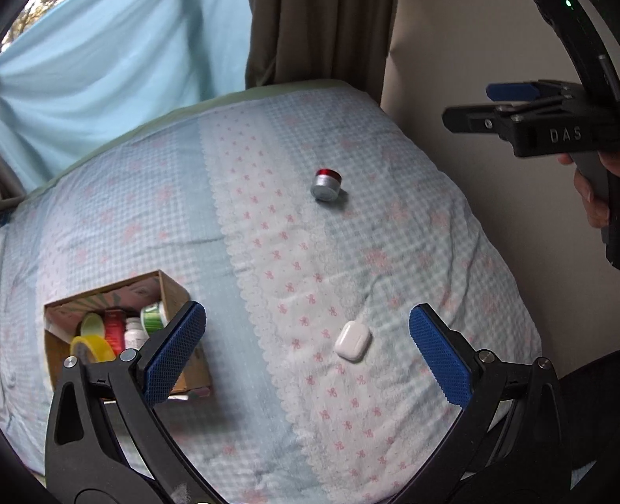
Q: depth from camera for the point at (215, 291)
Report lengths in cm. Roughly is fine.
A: 38 cm, roughly.
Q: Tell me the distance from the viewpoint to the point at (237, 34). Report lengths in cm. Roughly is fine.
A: Roughly 57 cm.
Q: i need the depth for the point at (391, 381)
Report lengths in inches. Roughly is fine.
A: The point at (391, 381) sits about 13 in away.
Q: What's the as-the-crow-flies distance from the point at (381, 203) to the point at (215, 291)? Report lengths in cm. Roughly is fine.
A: The distance is about 35 cm.
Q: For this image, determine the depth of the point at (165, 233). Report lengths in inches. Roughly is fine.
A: 16 in from the camera.
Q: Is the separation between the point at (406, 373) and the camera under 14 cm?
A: no
